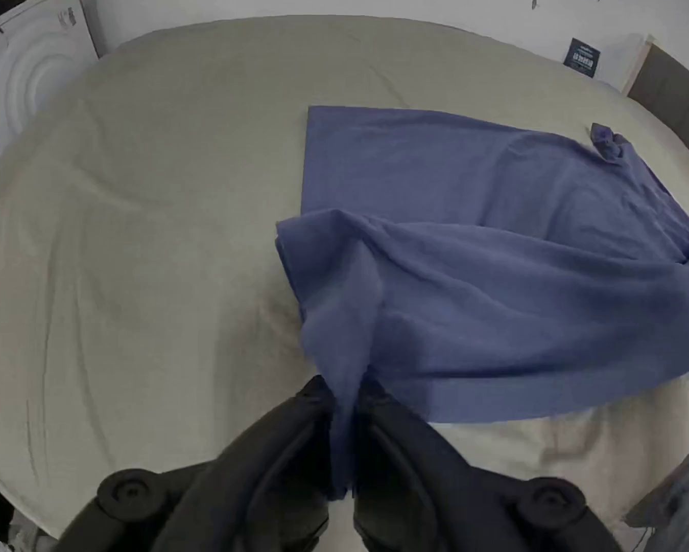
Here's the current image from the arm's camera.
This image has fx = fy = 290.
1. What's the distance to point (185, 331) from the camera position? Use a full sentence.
Along the camera's viewing axis, point (185, 331) is 0.169m out.
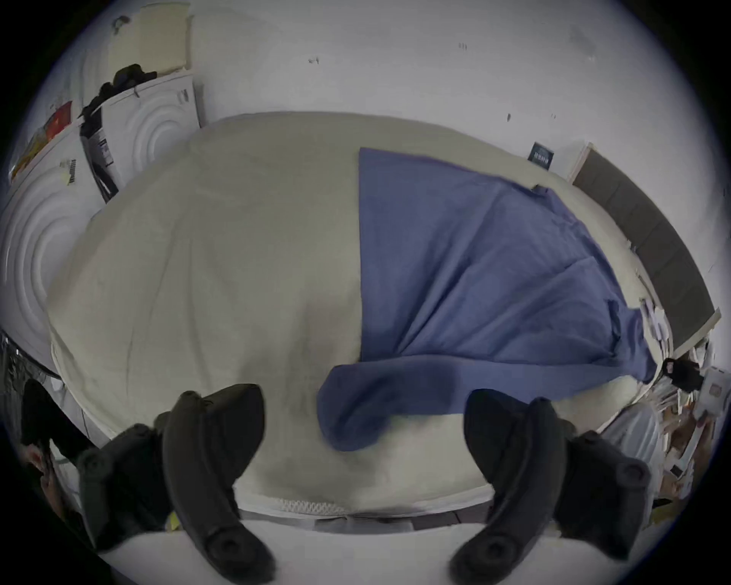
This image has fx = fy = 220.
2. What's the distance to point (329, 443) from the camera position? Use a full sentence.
Along the camera's viewing axis, point (329, 443) is 0.119m out.
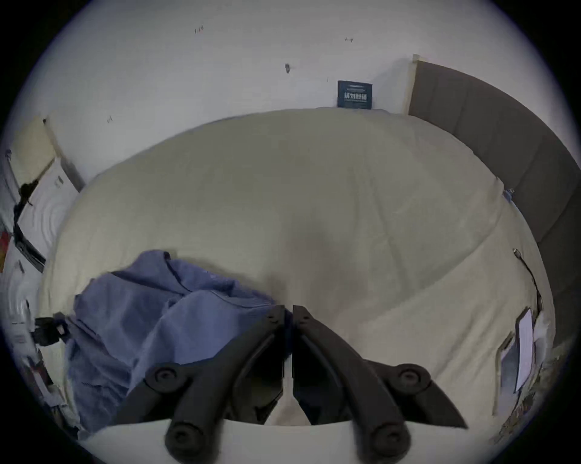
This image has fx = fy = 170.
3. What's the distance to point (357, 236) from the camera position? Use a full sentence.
Along the camera's viewing axis, point (357, 236) is 0.203m out.
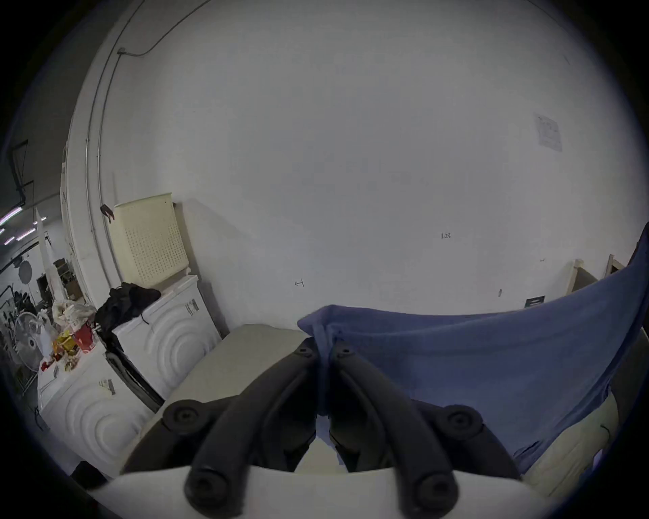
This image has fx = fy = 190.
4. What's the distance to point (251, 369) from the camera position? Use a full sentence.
Along the camera's viewing axis, point (251, 369) is 0.701m out.
